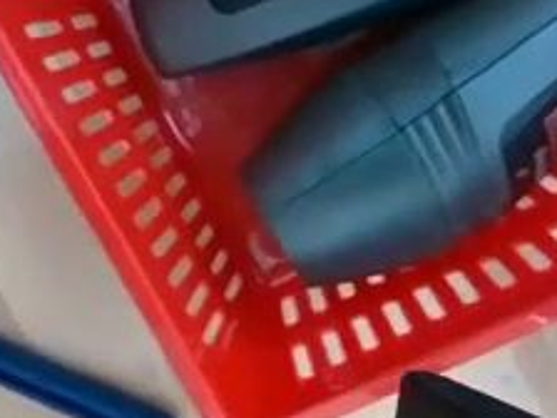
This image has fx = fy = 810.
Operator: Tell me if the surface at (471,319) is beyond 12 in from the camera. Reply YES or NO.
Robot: NO.
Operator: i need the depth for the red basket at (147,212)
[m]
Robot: 0.162 m.
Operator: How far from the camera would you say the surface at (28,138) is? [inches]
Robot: 7.8 in.
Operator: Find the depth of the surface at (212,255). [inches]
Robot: 7.3 in.
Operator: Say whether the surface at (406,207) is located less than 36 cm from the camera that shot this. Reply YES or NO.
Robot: YES.
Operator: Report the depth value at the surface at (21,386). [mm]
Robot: 203 mm.
